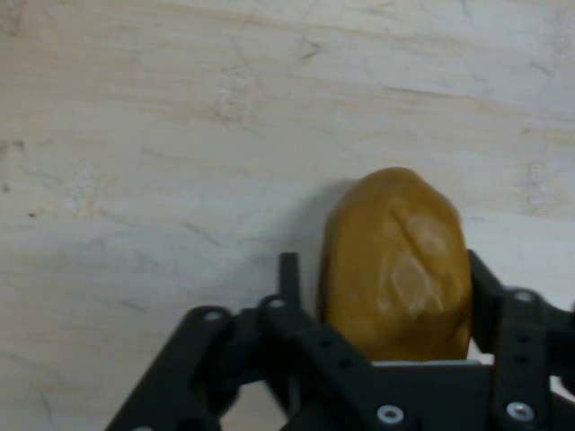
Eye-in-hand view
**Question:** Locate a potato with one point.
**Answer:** [394, 259]

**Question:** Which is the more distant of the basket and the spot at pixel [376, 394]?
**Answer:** I can't find the basket in this picture.

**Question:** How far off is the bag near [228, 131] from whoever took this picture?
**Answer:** No bag in view, so I can't say.

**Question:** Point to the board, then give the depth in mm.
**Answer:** [180, 134], 208 millimeters

